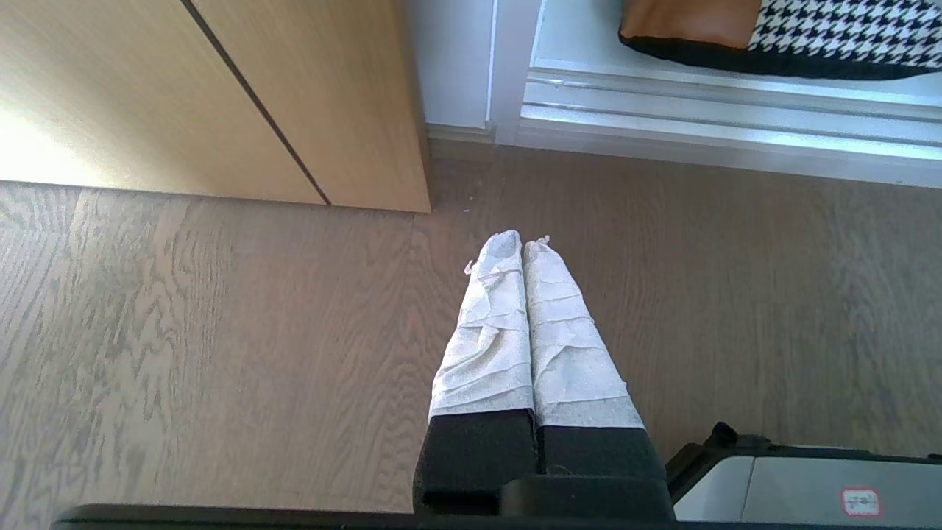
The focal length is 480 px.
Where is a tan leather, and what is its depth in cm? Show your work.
Location: (688, 26)
Edge pixels: (622, 24), (755, 24)
Span in pixels = 755 - 622 = 133 px
True span ≈ 18.4 cm
Distance = focal length * true span / span in pixels = 480 * 18.4 / 133 = 66.4 cm
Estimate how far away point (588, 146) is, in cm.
78.2
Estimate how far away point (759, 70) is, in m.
0.69
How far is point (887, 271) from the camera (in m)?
0.76
